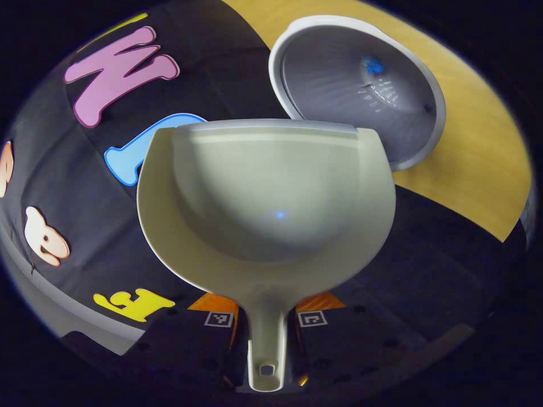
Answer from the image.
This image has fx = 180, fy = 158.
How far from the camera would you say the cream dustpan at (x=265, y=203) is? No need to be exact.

approx. 135 mm

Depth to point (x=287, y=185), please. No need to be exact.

approx. 134 mm

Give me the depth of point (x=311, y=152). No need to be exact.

approx. 130 mm

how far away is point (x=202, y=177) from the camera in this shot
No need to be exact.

approx. 132 mm

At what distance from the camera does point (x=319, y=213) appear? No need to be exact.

approx. 135 mm

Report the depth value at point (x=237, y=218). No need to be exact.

approx. 136 mm

